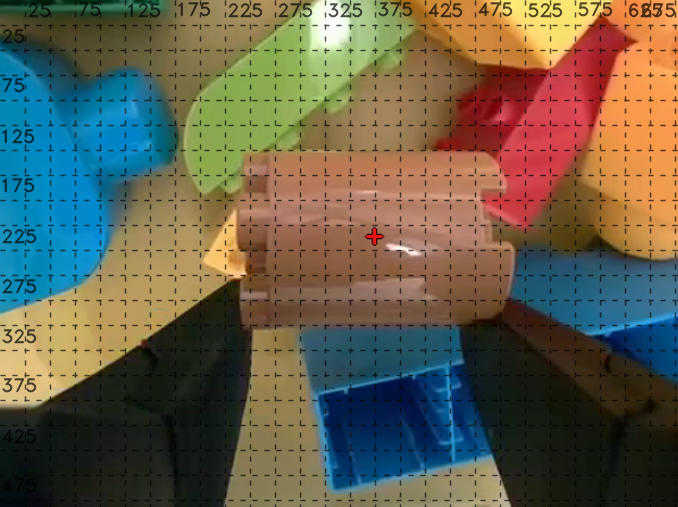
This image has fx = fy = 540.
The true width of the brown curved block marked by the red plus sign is 28 millimeters.
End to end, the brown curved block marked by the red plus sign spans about 40 millimeters.
